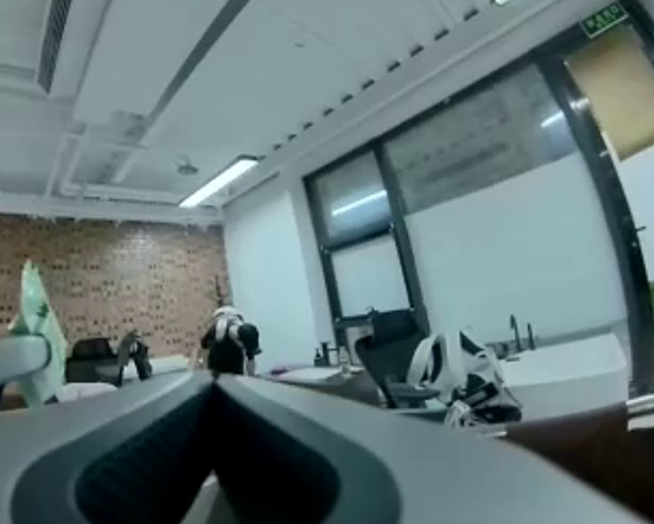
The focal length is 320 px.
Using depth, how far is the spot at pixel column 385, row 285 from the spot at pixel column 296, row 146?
5.5 ft
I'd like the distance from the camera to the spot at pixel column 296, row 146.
10.8 ft
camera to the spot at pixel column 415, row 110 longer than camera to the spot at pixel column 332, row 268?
no
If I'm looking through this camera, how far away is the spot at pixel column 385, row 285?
10.6 ft
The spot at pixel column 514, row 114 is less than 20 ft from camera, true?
yes
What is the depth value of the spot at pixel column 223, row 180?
8.8 ft
